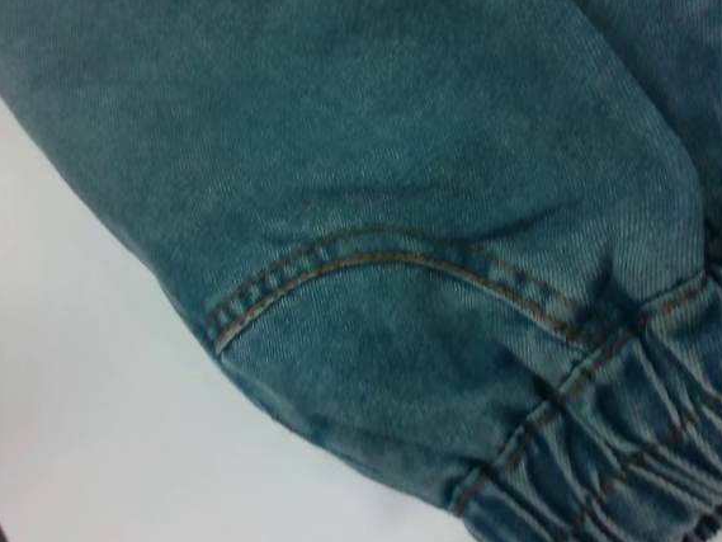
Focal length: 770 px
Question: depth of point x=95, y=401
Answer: 24.9 centimetres

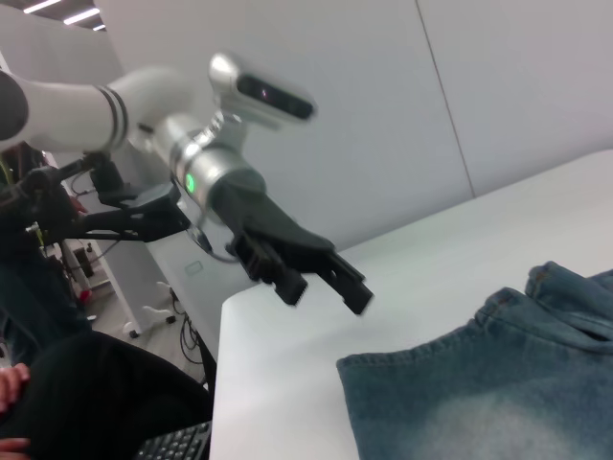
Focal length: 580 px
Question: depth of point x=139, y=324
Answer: 305.8 centimetres

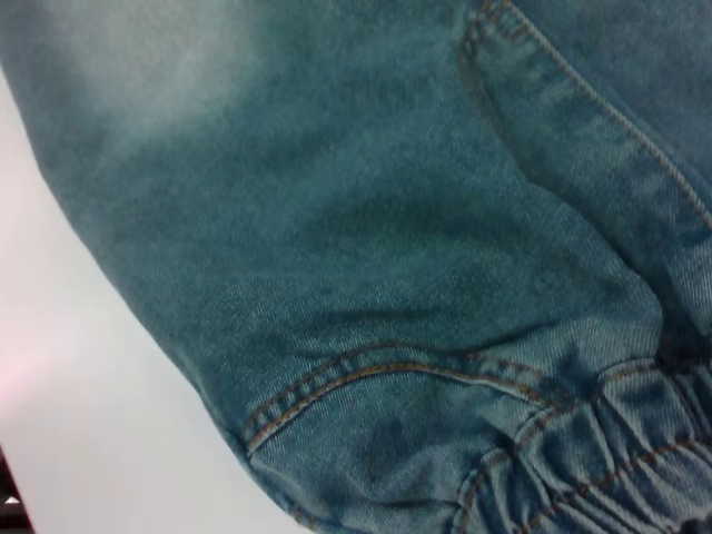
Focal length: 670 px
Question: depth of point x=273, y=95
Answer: 27.1 centimetres

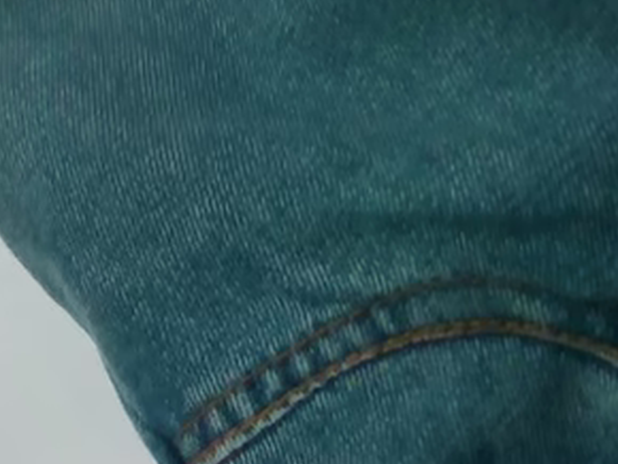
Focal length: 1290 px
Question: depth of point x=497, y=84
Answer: 21.0 centimetres

